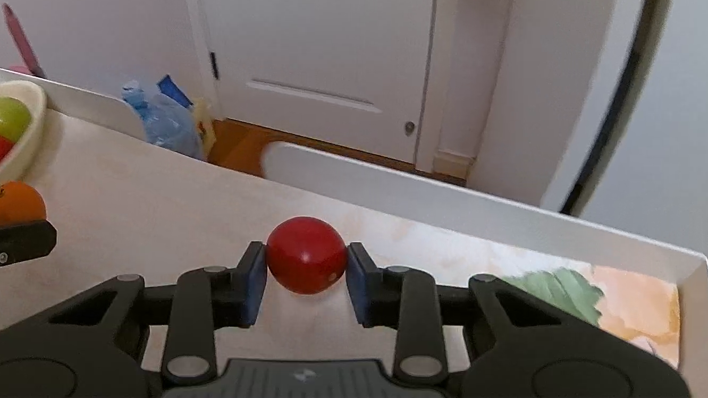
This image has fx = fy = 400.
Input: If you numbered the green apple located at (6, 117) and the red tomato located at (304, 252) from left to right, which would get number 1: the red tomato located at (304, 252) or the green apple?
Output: the green apple
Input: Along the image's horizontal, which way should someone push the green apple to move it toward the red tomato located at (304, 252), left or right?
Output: right
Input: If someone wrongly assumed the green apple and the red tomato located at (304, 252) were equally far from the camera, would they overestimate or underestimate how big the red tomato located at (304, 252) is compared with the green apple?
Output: overestimate
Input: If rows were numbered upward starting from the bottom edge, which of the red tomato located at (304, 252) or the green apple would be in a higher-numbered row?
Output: the green apple
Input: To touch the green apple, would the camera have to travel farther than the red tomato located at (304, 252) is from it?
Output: yes
